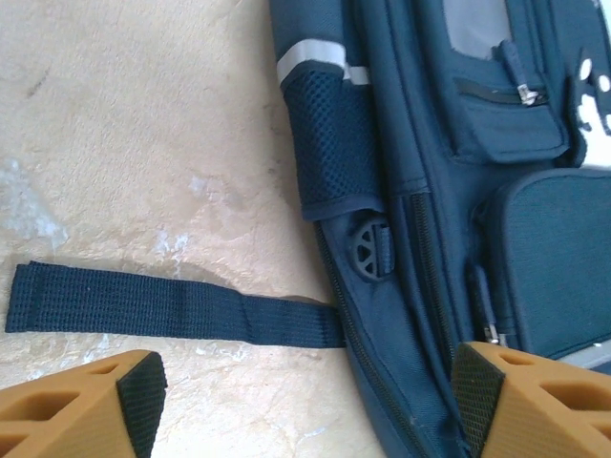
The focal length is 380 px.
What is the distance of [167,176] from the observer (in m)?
0.172

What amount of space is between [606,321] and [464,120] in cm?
16.9

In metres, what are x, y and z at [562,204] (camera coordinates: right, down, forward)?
(0.154, -0.014, 0.220)

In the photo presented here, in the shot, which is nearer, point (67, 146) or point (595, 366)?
point (67, 146)

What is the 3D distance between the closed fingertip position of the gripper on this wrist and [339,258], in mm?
98

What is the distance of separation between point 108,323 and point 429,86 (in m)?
0.189

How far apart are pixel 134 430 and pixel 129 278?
8.3cm

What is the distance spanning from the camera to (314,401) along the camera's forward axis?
0.687 feet

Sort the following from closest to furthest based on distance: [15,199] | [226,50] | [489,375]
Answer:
[489,375] < [15,199] < [226,50]

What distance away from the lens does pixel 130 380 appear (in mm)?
79

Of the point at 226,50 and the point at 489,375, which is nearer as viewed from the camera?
the point at 489,375

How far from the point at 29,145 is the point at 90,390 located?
0.375 ft

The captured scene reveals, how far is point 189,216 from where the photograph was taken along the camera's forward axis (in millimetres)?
176

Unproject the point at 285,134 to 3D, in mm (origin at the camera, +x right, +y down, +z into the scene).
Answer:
(-9, -54, 213)

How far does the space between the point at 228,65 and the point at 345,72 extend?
61 millimetres

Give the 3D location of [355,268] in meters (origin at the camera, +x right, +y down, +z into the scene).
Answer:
(0.027, 0.020, 0.187)

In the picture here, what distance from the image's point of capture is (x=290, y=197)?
8.31 inches

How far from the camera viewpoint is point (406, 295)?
19.4cm

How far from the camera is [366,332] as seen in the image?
19.0 centimetres

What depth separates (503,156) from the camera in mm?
206

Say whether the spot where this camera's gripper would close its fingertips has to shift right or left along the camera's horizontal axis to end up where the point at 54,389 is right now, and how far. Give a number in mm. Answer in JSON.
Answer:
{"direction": "left", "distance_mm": 50}

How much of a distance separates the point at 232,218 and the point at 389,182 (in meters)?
0.082

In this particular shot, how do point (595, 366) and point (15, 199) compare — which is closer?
point (15, 199)

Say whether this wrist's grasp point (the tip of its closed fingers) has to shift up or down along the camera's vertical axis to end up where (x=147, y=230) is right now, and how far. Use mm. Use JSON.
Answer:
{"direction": "up", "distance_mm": 34}

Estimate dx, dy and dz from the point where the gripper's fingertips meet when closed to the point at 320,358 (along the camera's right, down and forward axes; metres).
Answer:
(0.008, 0.039, 0.121)

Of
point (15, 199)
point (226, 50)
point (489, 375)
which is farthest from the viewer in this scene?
point (226, 50)

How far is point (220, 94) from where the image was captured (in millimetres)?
190
